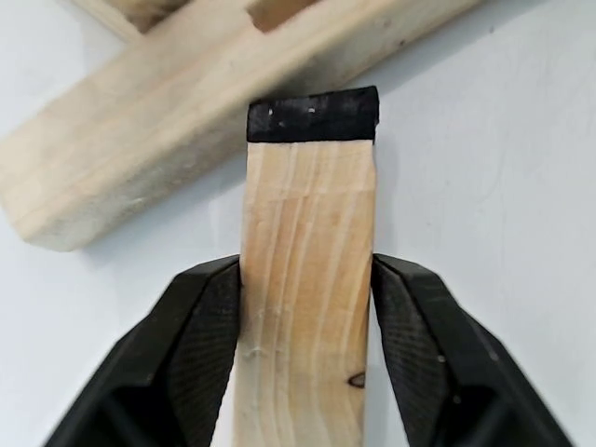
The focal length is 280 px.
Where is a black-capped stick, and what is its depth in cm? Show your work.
Location: (309, 199)
Endpoints: (242, 264), (370, 270)
Size in pixels = √((370 − 242)² + (270 − 264)²) = 128 px
Real size ≈ 3.8 cm
Depth = focal length × real size ÷ size in pixels = 280 × 3.8 ÷ 128 = 8.3 cm
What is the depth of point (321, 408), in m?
0.082
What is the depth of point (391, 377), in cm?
7.9
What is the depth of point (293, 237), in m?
0.083
